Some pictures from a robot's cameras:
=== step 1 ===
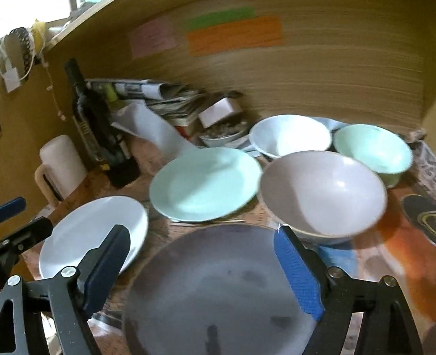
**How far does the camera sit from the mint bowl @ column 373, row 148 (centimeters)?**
31.3 centimeters from the camera.

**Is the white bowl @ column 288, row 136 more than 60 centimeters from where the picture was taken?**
no

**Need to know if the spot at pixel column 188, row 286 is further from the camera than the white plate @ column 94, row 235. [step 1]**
no

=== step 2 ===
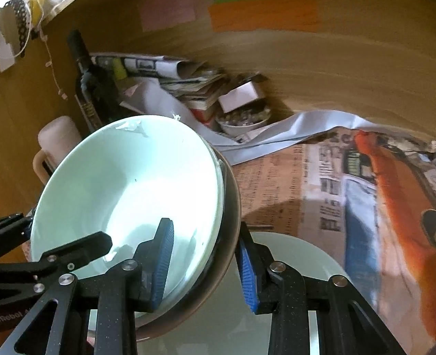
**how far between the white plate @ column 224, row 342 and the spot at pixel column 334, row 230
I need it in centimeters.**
The distance is about 17.8 centimeters.

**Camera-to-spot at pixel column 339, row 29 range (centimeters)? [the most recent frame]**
The depth is 25.6 centimeters.

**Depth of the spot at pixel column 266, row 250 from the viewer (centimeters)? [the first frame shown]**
It's roughly 21.3 centimeters from the lens.

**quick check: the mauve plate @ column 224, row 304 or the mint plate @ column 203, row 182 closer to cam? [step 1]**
The nearer one is the mauve plate.

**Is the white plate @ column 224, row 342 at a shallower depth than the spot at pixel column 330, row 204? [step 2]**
yes

